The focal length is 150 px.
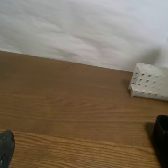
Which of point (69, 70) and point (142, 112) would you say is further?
point (69, 70)

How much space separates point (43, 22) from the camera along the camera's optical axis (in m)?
0.56

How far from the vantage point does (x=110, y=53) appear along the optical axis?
611mm

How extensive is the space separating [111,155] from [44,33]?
1.593ft

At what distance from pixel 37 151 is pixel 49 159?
0.03m

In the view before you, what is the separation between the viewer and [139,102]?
0.46m

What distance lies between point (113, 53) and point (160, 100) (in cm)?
25.0

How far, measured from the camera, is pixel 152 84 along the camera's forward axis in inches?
18.32

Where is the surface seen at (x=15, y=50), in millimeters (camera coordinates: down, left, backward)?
(-138, 278, -620)

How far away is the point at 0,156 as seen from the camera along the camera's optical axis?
86mm

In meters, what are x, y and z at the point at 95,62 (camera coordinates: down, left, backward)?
(-0.089, -0.048, -0.633)

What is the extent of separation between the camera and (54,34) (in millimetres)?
581

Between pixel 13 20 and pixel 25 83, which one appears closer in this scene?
pixel 25 83

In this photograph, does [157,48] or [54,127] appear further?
[157,48]

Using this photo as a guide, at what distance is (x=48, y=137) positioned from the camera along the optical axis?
11.88 inches

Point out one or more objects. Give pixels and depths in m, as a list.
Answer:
- rack [162,83]: 0.461 m
- tray [160,136]: 0.313 m

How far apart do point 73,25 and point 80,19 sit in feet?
0.11

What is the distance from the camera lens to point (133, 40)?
580 mm
